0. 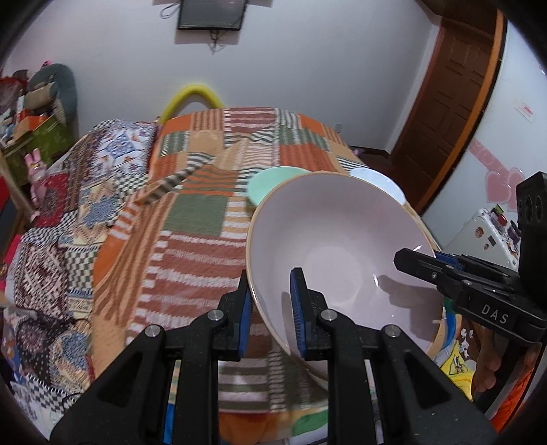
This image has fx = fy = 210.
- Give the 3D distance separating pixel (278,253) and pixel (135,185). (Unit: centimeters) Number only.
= 51.0
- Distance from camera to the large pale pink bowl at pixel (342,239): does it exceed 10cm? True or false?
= True.
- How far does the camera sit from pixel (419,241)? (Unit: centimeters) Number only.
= 15.2
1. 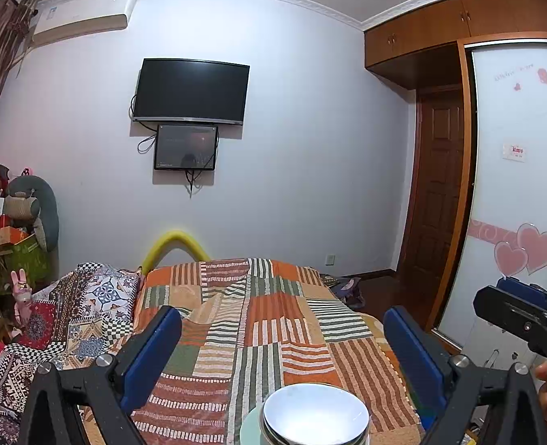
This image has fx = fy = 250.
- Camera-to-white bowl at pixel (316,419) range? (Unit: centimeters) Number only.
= 25.1
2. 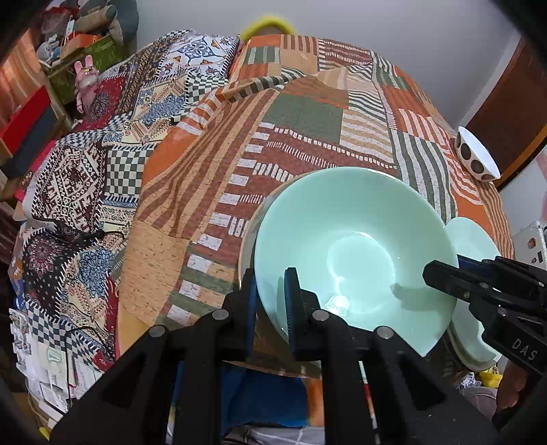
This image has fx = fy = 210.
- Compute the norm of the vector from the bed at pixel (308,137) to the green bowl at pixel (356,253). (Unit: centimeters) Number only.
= 16.5
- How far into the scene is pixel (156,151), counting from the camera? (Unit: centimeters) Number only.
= 28.5
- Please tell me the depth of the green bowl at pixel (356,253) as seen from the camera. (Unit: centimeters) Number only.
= 16.1
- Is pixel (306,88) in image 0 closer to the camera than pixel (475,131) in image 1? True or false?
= False.
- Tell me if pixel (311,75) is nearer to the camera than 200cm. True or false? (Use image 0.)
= True.
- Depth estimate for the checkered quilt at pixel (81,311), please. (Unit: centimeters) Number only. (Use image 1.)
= 60.6
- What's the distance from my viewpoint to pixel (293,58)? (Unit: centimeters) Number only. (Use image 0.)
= 116.0
